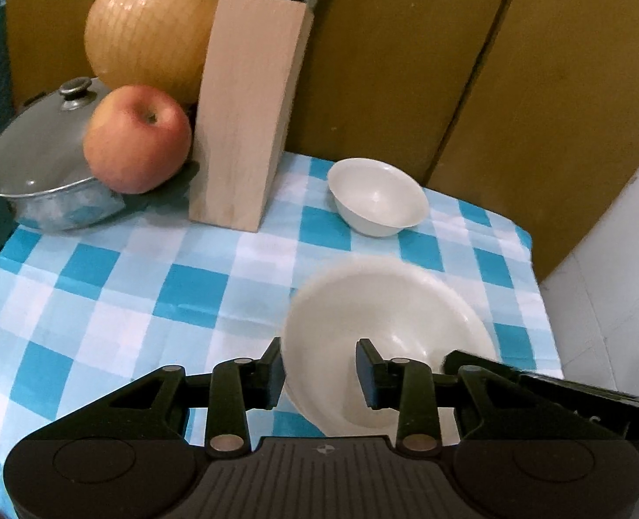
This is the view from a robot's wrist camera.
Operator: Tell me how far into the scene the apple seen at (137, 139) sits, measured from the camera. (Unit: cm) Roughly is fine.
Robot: 17 cm
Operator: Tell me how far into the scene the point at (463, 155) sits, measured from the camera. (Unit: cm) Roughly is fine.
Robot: 40 cm
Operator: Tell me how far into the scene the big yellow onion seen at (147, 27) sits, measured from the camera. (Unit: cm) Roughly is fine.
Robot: 18 cm
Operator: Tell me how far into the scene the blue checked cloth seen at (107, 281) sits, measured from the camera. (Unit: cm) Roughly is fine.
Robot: 24 cm
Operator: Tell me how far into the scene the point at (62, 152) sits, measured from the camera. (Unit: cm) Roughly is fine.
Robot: 23 cm
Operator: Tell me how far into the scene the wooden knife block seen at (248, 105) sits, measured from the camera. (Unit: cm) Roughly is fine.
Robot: 24 cm
